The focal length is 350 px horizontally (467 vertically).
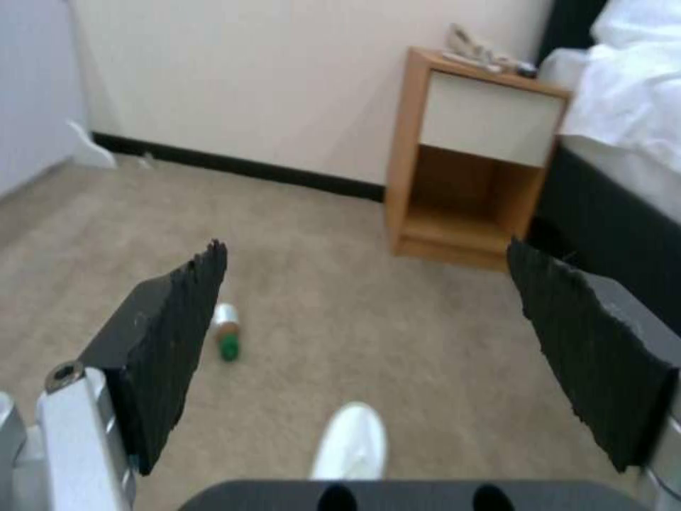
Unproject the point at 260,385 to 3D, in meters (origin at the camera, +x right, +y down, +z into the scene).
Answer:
(-0.159, 0.187, 0.669)

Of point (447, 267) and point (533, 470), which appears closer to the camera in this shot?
point (533, 470)

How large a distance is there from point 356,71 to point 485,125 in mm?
471

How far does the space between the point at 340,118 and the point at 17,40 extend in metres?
0.941

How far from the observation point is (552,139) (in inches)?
36.73

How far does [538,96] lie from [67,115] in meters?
1.451

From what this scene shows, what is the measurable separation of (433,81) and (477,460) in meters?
0.672

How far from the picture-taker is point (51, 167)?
3.669 ft

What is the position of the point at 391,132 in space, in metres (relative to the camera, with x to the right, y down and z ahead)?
(0.181, -0.340, 1.261)

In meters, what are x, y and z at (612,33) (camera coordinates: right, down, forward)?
(0.723, -0.447, 0.921)

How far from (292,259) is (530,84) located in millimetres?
718

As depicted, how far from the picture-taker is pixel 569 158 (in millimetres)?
922

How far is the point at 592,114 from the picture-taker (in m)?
0.801

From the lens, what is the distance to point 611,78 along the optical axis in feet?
2.554

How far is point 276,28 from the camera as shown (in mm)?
1129

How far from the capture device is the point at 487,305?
0.972 m

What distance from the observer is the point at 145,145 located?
1.285 meters

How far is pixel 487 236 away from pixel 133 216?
1.094 metres

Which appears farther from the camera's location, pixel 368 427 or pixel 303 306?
pixel 303 306

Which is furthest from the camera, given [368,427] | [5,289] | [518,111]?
[518,111]

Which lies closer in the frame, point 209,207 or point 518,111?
point 518,111

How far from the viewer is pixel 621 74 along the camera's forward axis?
0.755 m

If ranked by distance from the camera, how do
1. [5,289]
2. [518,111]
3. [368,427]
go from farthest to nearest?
1. [518,111]
2. [5,289]
3. [368,427]
